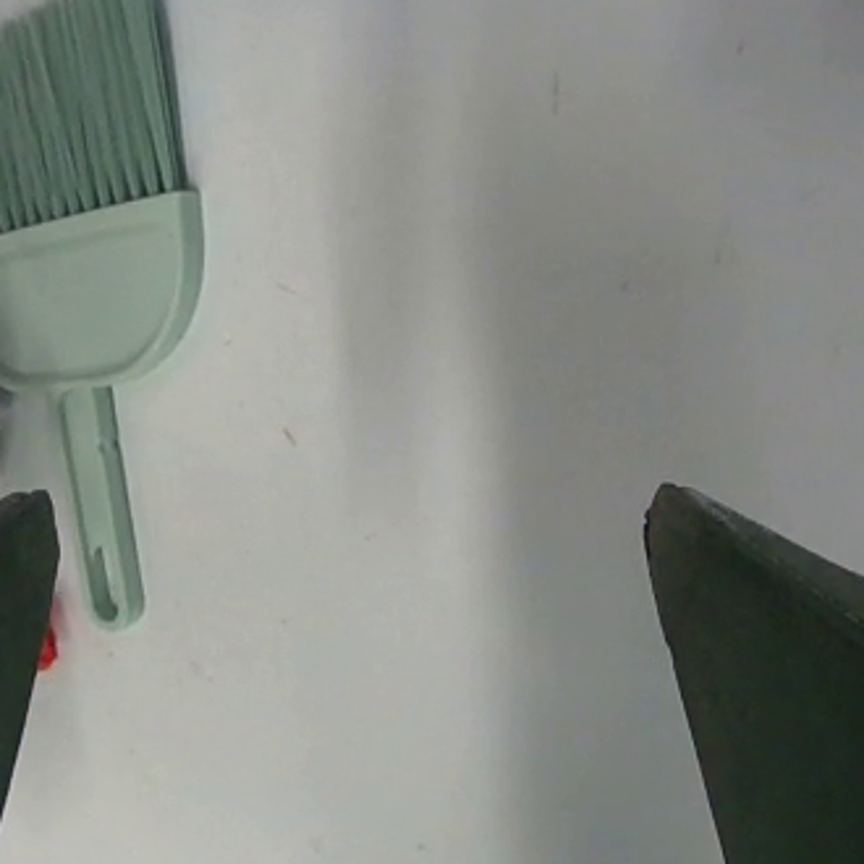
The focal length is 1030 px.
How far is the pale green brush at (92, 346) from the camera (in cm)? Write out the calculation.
Physical size ≈ 18.9 cm
Opposite edges: (26, 13), (143, 601)
Apparent size = sqrt((143 - 26)^2 + (601 - 13)^2) = 600 px
Distance from the camera = focal length * physical size / apparent size = 1030 * 18.9 / 600 = 32.4 cm
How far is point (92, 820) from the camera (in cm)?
36.3
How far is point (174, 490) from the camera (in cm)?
31.4
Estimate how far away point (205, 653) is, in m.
0.317
